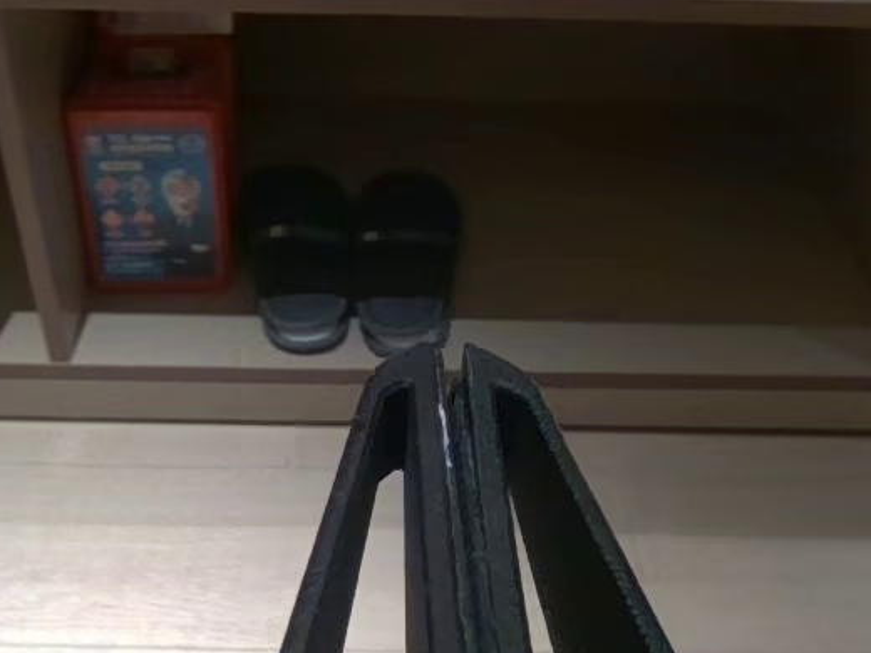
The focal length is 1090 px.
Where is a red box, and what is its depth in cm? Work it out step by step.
Pixel: (151, 107)
Edges: (149, 39), (149, 290)
Size in pixels = 290 - 39 = 251 px
Real size ~ 22.9 cm
Depth = focal length * real size / size in pixels = 1090 * 22.9 / 251 = 99.4 cm
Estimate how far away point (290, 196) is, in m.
1.11
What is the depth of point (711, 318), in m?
1.05
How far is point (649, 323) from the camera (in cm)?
104.2
